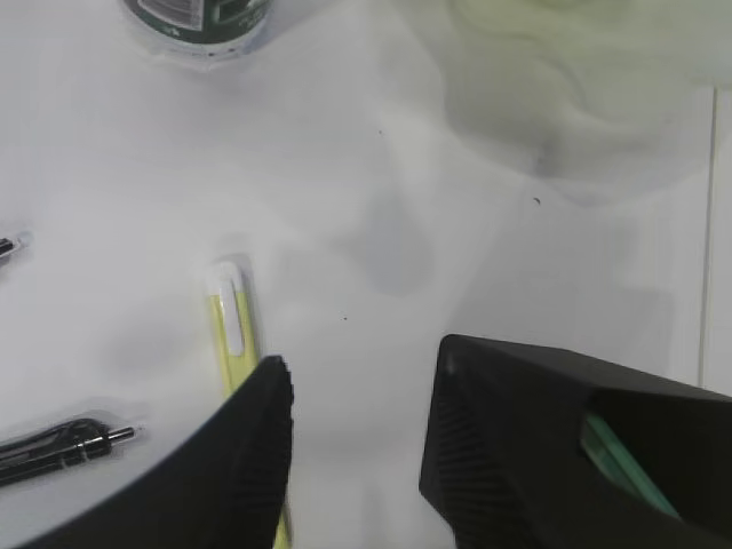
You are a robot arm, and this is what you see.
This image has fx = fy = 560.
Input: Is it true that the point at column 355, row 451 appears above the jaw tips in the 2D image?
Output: No.
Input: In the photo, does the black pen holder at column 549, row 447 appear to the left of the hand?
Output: No.
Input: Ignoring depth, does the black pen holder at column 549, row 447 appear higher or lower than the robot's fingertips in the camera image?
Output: Lower.
